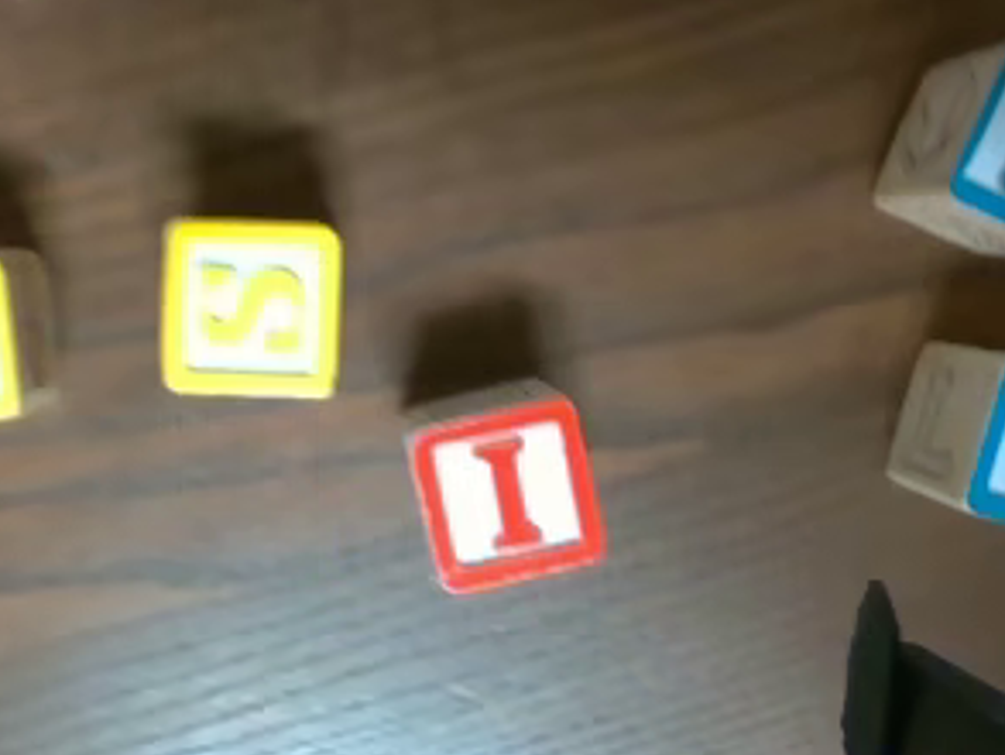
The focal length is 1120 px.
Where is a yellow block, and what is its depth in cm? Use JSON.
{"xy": [255, 269], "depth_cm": 19.5}
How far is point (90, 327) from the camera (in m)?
0.225
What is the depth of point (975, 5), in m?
0.223
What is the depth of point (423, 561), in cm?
23.1
